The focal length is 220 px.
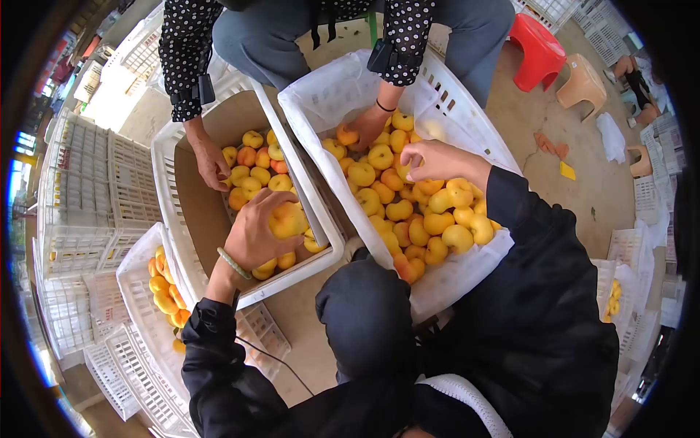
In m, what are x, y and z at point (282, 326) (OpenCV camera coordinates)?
(-0.229, 0.341, 0.673)

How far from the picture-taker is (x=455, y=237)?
1.470ft

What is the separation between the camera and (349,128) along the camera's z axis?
547 millimetres

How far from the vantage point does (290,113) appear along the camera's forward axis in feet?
1.216

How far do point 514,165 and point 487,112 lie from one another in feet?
1.617

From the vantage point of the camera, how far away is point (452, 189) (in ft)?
1.516

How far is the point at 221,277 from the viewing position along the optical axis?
238mm

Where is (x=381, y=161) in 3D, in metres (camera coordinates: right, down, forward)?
(0.084, -0.175, 0.590)

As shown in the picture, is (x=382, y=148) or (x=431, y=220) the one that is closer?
(x=431, y=220)

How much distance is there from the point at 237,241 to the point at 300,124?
239 mm

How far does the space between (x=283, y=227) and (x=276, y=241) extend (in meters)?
0.024

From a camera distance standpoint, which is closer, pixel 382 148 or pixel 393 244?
pixel 393 244

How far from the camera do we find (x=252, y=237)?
0.846ft

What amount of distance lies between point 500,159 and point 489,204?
8.22 inches

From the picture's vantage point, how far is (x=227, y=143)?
655 mm

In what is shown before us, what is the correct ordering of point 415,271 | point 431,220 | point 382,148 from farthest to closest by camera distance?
point 382,148 > point 431,220 > point 415,271

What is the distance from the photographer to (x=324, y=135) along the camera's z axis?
610 millimetres

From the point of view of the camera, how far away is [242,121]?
25.20 inches

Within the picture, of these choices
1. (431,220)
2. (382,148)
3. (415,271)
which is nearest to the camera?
(415,271)

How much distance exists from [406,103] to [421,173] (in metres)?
0.419

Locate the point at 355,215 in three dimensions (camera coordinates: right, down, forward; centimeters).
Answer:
(0.7, -1.6, 36.6)

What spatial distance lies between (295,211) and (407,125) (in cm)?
44.5
